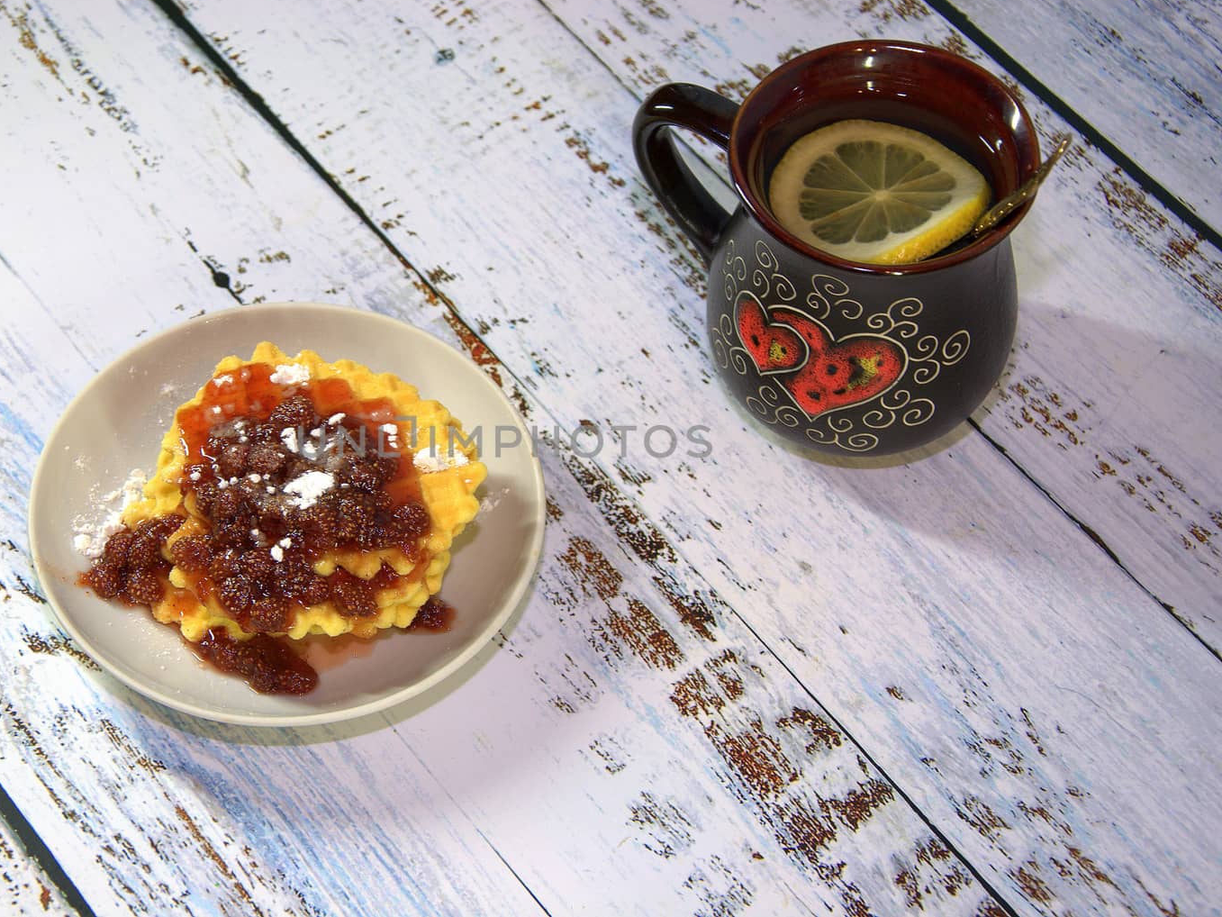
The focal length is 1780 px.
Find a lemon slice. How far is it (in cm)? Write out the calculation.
Position in the image: (876, 193)
Opposite edges: (773, 184), (986, 202)
Apparent size = √((986 − 773)² + (202 − 184)²) = 214 px
True size ≈ 5.8 cm
Depth = focal length × true size / apparent size = 1780 × 5.8 / 214 = 48.2 cm
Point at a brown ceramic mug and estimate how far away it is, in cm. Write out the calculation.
Position in the image: (823, 295)
Opposite edges: (803, 56), (892, 450)
Apparent size = √((892 − 803)² + (450 − 56)²) = 404 px
True size ≈ 11.0 cm
Depth = focal length × true size / apparent size = 1780 × 11.0 / 404 = 48.5 cm
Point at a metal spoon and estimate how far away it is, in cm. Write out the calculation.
Position in the image: (1019, 193)
Opposite edges: (972, 238), (1071, 142)
Apparent size = √((1071 − 972)² + (238 − 142)²) = 138 px
True size ≈ 3.5 cm
Depth = focal length × true size / apparent size = 1780 × 3.5 / 138 = 45.1 cm
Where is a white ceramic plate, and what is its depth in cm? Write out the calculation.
Position in the image: (133, 442)
Opposite edges: (33, 494), (539, 529)
Apparent size = √((539 − 33)² + (529 − 494)²) = 507 px
True size ≈ 14.8 cm
Depth = focal length × true size / apparent size = 1780 × 14.8 / 507 = 52.0 cm
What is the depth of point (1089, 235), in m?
0.58
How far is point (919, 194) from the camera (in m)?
0.48
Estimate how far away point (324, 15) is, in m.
0.61
